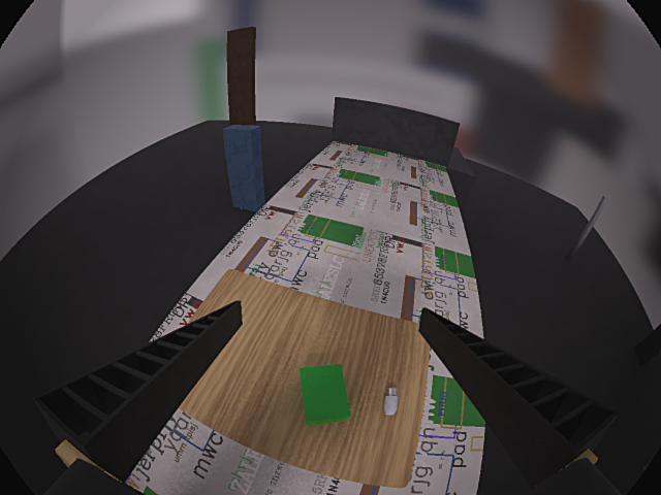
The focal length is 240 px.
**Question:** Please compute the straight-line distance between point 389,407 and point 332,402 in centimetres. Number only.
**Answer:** 8.4

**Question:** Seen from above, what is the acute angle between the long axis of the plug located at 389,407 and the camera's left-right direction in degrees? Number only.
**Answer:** 79

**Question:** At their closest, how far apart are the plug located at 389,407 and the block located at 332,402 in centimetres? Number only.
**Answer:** 5.2

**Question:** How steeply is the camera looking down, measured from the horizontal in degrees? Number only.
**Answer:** 42

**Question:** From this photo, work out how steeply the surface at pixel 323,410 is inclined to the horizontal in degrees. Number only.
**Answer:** 0

